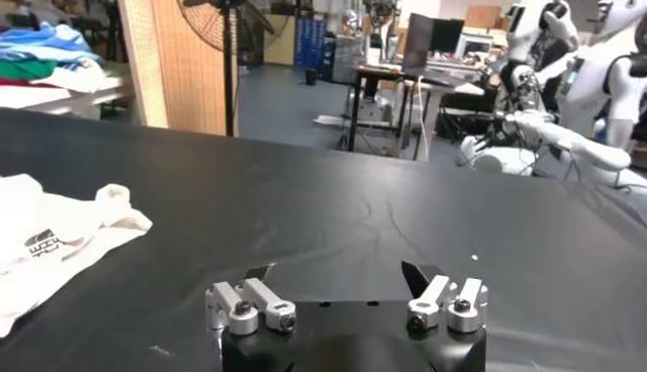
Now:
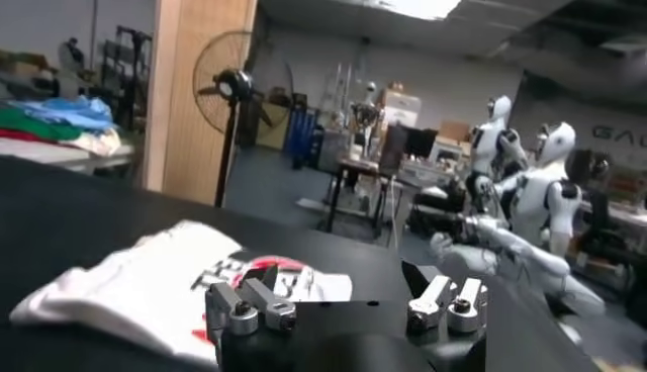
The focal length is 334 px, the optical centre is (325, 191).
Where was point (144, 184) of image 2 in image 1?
[142, 120]
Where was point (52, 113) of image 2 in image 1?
[13, 48]
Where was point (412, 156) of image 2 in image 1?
[437, 53]
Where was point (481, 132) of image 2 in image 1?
[521, 10]
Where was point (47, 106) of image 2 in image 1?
[6, 40]
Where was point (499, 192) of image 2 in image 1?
[542, 81]
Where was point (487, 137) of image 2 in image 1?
[529, 15]
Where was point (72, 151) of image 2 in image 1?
[48, 91]
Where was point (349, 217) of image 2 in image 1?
[371, 130]
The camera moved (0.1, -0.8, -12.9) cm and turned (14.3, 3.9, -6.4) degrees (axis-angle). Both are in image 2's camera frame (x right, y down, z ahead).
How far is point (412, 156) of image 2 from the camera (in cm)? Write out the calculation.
Match in image 1: (437, 53)
Lens distortion: small
Without the rotation = (437, 53) rotated by (-14.3, -3.9, 6.4) degrees = (415, 156)
Parallax in x = 415 - 412 = 3 px, too small to triangulate
Depth by eye ≈ 410.6 cm
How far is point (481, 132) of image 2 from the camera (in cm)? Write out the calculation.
Match in image 1: (521, 10)
Lens distortion: small
Without the rotation = (521, 10) rotated by (-14.3, -3.9, 6.4) degrees = (489, 129)
Parallax in x = 489 - 481 = 8 px, too small to triangulate
Depth by eye ≈ 267.5 cm
